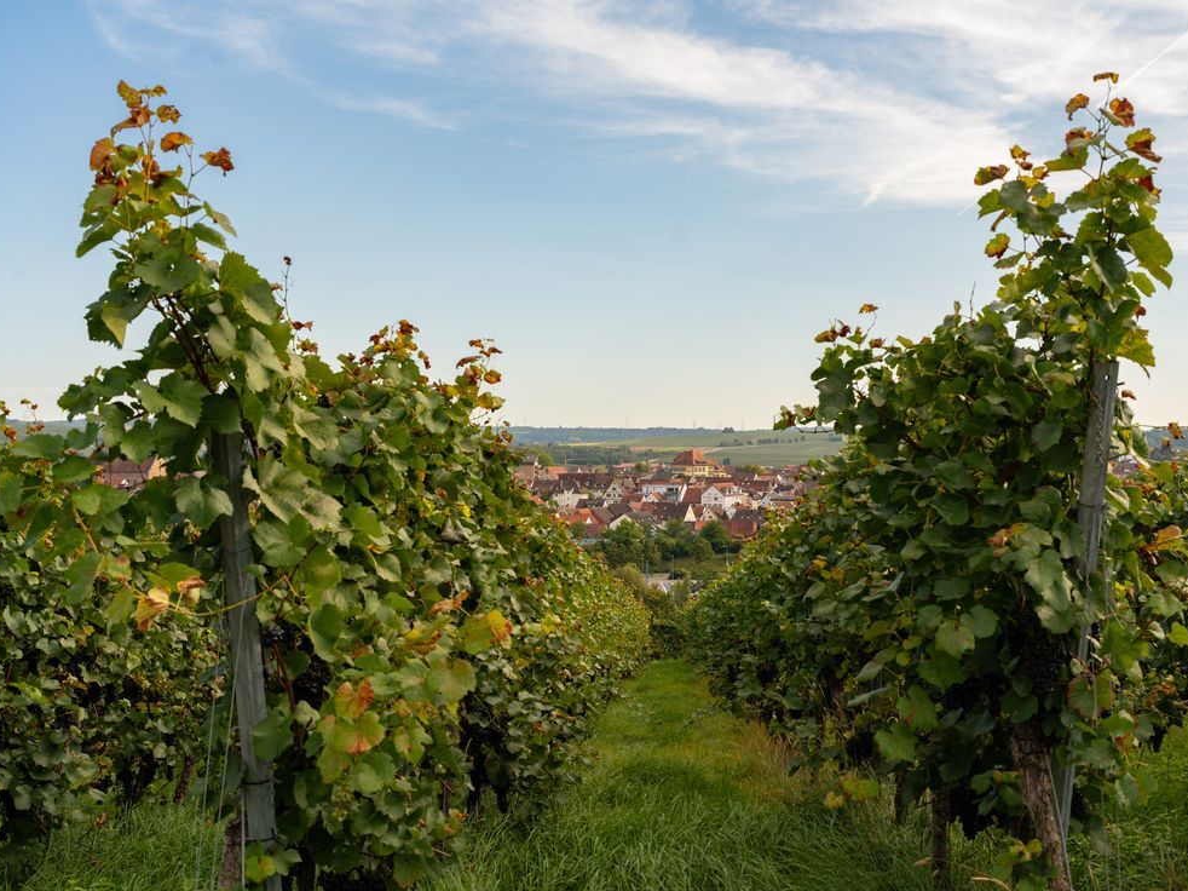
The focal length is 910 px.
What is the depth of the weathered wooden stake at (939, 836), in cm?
375.8
